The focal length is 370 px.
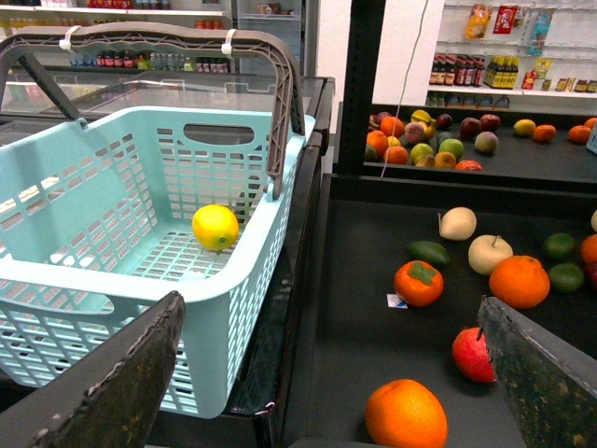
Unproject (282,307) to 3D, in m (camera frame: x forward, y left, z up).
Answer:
(0.464, 0.020, -0.099)

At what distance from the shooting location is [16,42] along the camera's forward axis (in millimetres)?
325

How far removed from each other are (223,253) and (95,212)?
0.575 ft

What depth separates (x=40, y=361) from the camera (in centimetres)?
30.7

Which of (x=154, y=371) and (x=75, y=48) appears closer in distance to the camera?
(x=154, y=371)

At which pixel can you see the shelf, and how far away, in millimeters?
(374, 309), 674 millimeters

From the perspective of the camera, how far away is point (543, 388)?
7.9 cm

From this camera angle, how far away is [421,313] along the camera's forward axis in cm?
66.8

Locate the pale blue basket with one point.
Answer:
(140, 281)

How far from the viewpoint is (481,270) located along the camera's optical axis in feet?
2.482

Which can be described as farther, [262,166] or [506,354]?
[262,166]

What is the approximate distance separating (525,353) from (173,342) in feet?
0.285

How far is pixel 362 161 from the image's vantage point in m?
1.002

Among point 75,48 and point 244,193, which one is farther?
point 244,193

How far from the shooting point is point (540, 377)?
0.262 feet

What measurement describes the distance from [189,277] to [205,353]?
25.0cm

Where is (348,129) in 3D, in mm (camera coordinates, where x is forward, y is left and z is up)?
(951, -129, 252)

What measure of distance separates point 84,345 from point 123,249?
0.822 feet

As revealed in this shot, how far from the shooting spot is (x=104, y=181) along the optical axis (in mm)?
470
